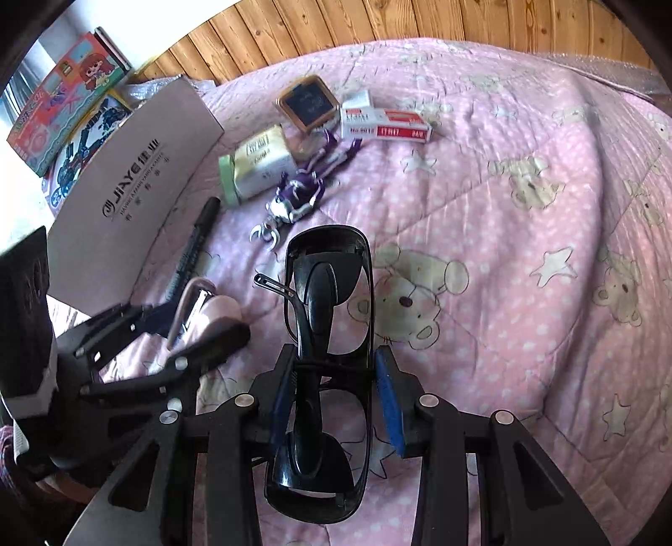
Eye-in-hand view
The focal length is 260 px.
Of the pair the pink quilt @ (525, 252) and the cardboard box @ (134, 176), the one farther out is the cardboard box.
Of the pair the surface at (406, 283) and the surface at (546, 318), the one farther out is the surface at (406, 283).
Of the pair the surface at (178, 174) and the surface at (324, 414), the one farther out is the surface at (178, 174).
